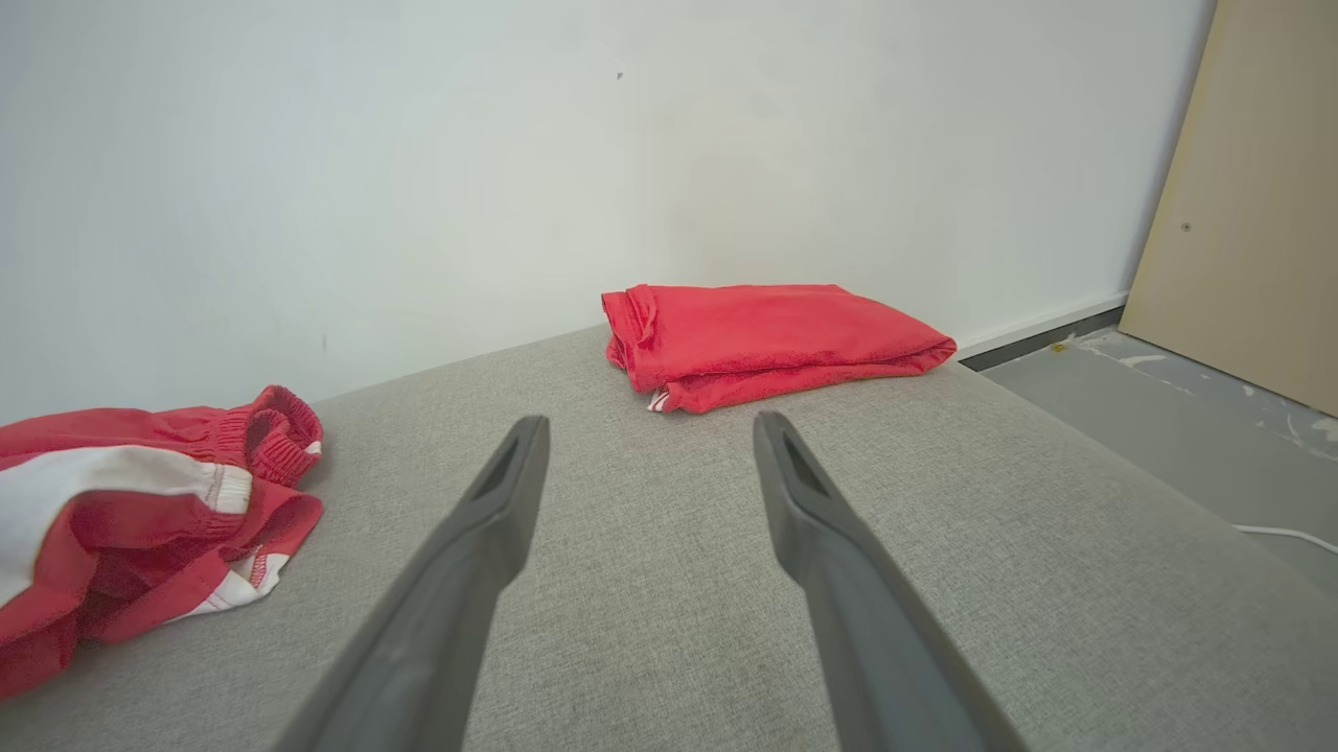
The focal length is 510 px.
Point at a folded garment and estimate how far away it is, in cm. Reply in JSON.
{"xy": [763, 337], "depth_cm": 34.0}
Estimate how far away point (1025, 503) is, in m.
0.23
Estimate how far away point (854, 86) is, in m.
0.59
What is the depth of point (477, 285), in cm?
57.1
